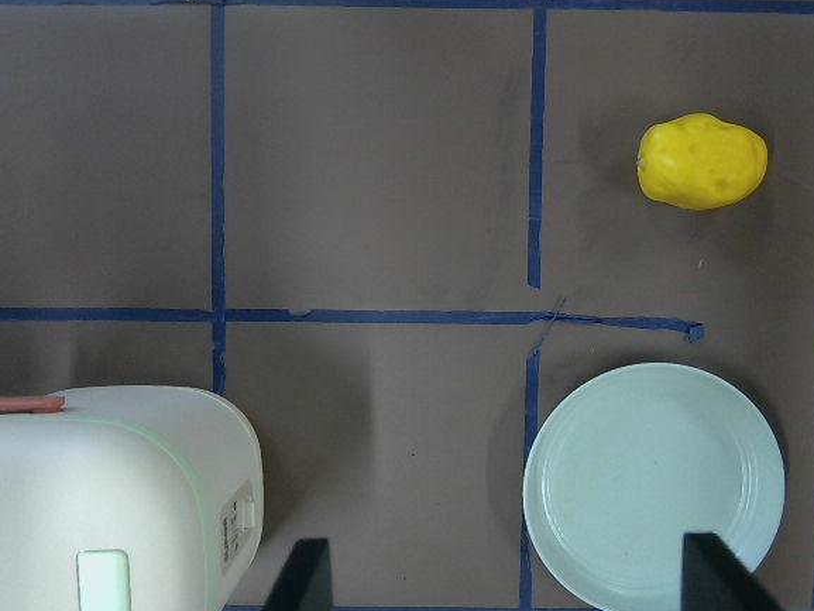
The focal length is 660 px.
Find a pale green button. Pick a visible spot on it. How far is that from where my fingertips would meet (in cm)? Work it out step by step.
Where the fingertips would meet: at (502, 556), depth ~ 16.0 cm
Pale green button: at (105, 594), depth ~ 33.2 cm
Forward = object depth - fingertip depth = 33.2 - 16.0 = 17.2 cm
Right of the fingertips ~ -18.9 cm
Down from the fingertips ~ 8.2 cm
Total distance = sqrt(forward**2 + right**2 + down**2) = sqrt(17.2**2 + (-18.9)**2 + 8.2**2) = 26.8 cm
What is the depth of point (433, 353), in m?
0.51
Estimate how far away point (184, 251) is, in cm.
50.6
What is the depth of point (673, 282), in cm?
50.9
